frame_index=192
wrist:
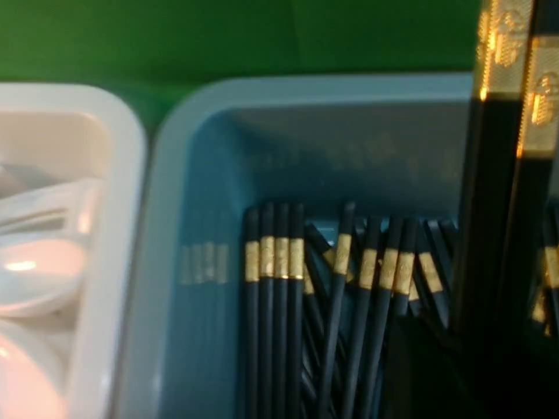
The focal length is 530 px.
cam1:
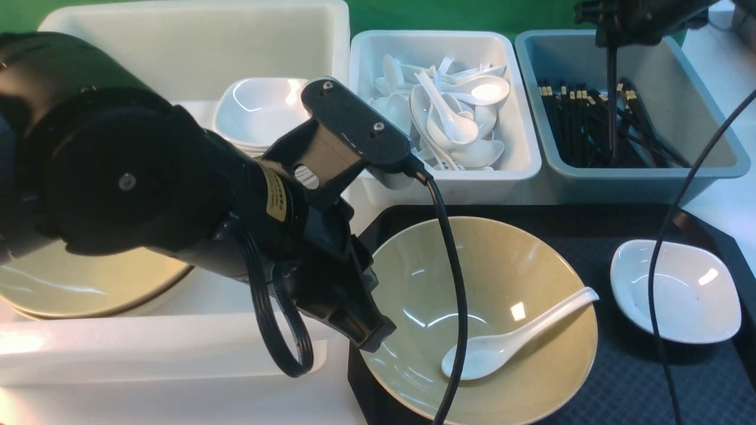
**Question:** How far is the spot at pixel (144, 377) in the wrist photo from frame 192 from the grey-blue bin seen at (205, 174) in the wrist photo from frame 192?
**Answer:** Around 0.088 m.

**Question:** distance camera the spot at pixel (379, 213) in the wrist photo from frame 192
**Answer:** 0.258 m from the camera.

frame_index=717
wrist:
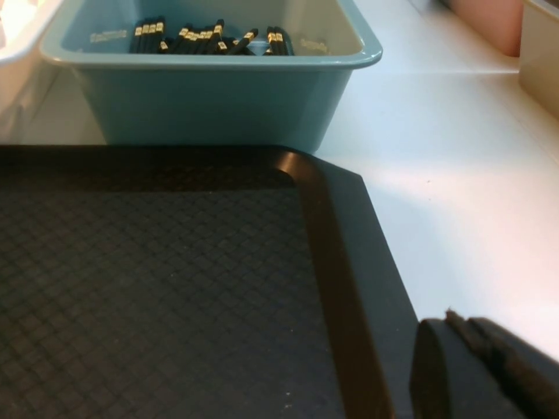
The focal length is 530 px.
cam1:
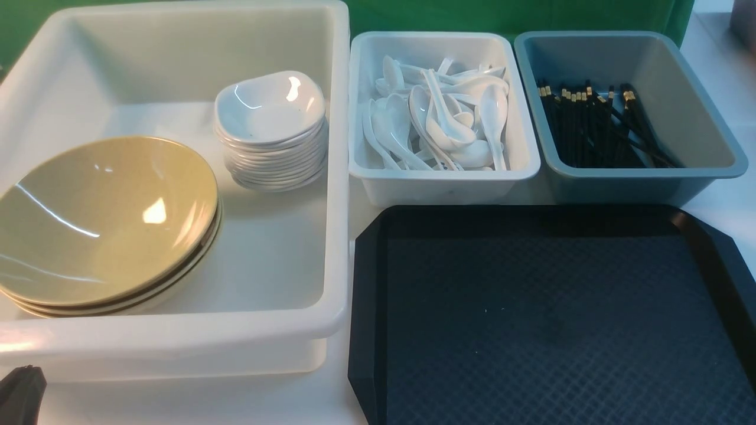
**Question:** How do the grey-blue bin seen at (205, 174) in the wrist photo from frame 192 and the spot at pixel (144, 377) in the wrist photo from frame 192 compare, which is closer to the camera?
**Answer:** The spot at pixel (144, 377) in the wrist photo from frame 192 is nearer the lens.

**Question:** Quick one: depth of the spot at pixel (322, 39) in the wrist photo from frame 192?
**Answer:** The camera is 0.197 m from the spot at pixel (322, 39) in the wrist photo from frame 192.

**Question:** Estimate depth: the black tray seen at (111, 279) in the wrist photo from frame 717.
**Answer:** Close to 0.298 m.

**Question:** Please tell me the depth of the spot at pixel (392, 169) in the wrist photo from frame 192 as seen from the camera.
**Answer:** Roughly 0.234 m from the viewpoint.

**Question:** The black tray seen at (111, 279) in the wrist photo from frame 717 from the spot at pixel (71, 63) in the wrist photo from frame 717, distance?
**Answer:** About 0.137 m apart.

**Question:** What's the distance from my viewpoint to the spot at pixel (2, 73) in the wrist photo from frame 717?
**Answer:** I'd say 0.338 m.

